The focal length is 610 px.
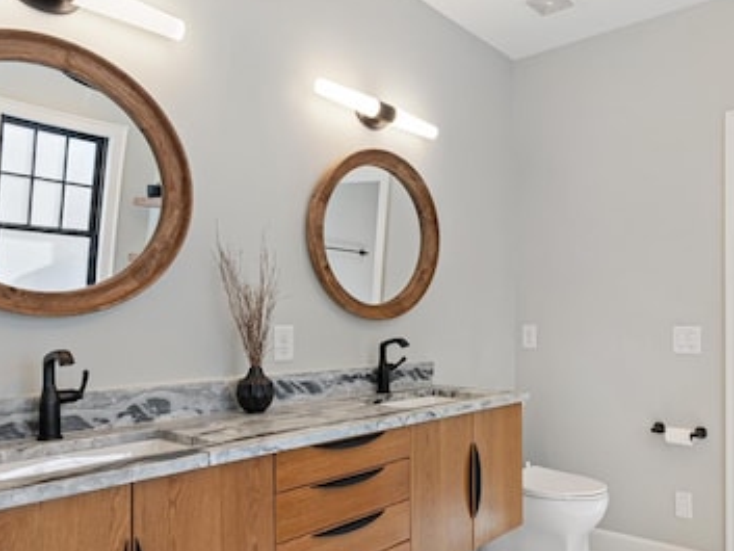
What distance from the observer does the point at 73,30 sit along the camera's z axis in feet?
6.19

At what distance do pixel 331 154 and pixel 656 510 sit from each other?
2.19 m

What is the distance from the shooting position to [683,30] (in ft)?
9.07

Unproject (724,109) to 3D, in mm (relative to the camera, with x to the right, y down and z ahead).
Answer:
(1608, -750, 2589)

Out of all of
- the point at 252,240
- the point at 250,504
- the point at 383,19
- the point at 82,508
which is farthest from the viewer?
the point at 383,19

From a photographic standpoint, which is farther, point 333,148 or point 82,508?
point 333,148

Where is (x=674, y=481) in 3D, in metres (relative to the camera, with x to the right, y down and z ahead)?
(1.45, 0.97, 2.62)

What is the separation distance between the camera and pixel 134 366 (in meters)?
1.91

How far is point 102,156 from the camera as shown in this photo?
1932 mm

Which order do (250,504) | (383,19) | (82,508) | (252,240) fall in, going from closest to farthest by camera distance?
(82,508), (250,504), (252,240), (383,19)

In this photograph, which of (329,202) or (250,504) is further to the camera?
(329,202)

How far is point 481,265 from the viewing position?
3151 millimetres

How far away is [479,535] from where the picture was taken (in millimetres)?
2223

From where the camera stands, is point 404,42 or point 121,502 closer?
point 121,502

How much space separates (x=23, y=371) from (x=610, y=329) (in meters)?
2.39

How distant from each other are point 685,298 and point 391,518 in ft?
5.65

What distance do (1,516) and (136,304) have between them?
0.82m

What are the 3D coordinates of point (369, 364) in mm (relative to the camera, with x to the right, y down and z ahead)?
(24, 378, 2570)

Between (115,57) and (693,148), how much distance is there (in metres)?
2.31

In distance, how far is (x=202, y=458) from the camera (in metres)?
1.46

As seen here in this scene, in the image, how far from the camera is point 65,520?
1.26 meters

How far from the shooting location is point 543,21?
3.00 meters

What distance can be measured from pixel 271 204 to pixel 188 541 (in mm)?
1207
